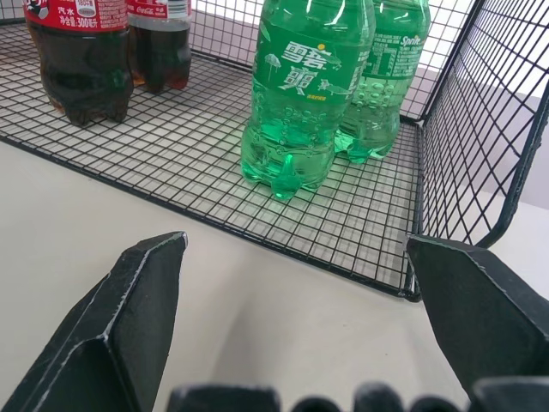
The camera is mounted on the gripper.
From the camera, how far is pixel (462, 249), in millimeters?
Its depth is about 78 millimeters.
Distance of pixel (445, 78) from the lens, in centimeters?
Around 36.7 centimeters.
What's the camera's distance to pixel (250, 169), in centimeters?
It's 22.1 centimeters away.
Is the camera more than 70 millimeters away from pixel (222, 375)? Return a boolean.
True
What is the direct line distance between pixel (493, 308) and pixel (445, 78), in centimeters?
That's roughly 37.1 centimeters.
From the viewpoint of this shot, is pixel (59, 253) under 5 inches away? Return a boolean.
False
